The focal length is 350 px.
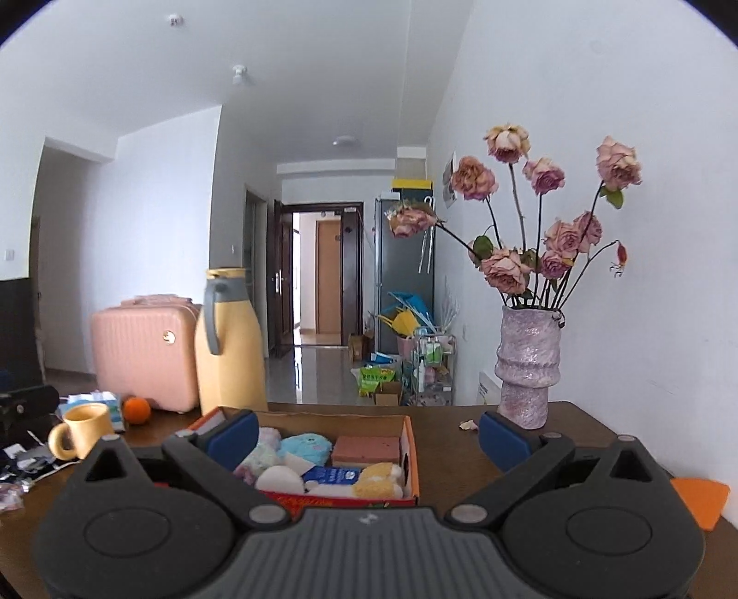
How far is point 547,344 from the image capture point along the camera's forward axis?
576 millimetres

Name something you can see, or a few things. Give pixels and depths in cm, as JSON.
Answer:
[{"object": "teal plush toy", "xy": [306, 447], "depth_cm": 49.4}, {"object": "brick-red block", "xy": [366, 451], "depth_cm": 49.3}, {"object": "yellow mug", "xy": [82, 431], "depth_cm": 40.6}, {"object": "dark wooden worktop", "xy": [461, 465], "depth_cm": 50.6}, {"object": "yellow plush", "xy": [380, 478], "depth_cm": 37.9}, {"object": "orange-rimmed cardboard box", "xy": [411, 454], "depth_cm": 41.3}]

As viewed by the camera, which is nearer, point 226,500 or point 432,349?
point 226,500

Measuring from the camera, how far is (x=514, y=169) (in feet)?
3.653

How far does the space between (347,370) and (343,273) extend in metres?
1.605

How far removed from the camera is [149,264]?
268.0 centimetres

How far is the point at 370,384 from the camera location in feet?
9.270

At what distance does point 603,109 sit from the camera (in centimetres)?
50.5

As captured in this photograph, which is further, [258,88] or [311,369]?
[311,369]

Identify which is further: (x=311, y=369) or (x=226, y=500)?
(x=311, y=369)

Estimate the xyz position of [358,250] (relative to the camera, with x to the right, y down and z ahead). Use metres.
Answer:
(-0.159, -1.133, 4.795)

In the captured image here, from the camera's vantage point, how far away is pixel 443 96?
231.8cm

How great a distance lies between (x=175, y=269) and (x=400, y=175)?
101.95 inches

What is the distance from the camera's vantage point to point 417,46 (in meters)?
1.675

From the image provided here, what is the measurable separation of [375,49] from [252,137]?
204.2cm

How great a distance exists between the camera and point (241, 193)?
128.34 inches

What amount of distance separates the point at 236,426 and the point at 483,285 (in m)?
1.641

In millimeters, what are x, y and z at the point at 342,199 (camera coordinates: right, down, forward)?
(-384, -1876, 4649)
